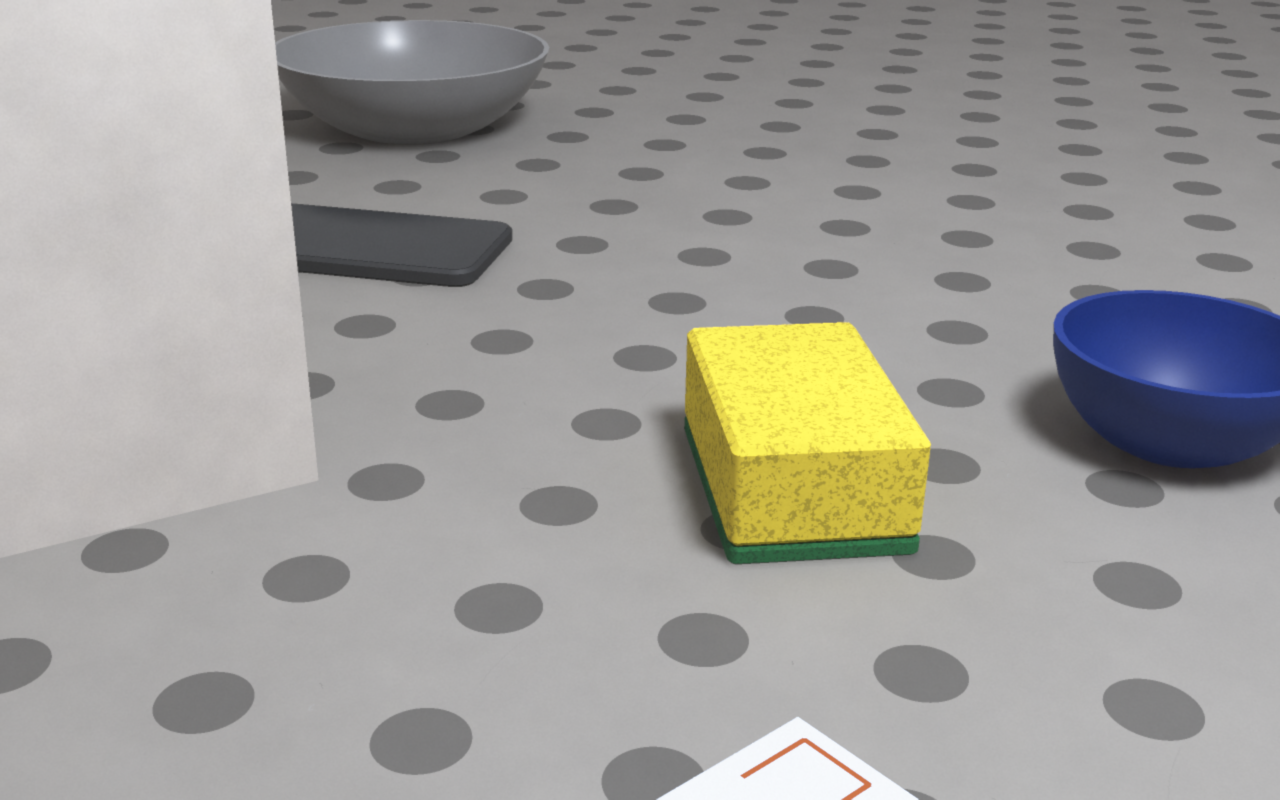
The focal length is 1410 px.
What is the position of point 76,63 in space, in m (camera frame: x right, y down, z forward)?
(-0.149, -0.089, 0.374)

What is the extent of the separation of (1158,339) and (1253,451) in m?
0.073

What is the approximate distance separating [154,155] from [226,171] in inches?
0.81

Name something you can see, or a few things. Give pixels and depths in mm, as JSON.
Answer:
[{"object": "bowl", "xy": [1174, 357], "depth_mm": 517}, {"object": "phone", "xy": [395, 245], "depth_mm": 638}]

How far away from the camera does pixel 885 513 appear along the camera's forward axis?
416 millimetres

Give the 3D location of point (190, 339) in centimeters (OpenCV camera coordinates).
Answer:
(-13.4, -1.8, 42.0)

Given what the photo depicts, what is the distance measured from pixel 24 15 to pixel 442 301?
255mm

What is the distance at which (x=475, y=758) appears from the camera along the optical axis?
0.340 m

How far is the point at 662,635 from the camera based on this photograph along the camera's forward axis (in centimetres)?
38.6

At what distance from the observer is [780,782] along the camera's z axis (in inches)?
10.24

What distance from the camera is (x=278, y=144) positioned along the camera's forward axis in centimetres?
41.0

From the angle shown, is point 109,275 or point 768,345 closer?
point 109,275

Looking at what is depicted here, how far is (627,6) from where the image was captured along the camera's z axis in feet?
3.929

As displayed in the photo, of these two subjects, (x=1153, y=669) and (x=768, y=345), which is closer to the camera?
(x=1153, y=669)

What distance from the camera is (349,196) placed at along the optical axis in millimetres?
726

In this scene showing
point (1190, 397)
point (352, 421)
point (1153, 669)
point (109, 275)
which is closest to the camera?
point (1153, 669)

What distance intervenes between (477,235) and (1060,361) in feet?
0.937

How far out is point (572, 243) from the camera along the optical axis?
26.28 inches
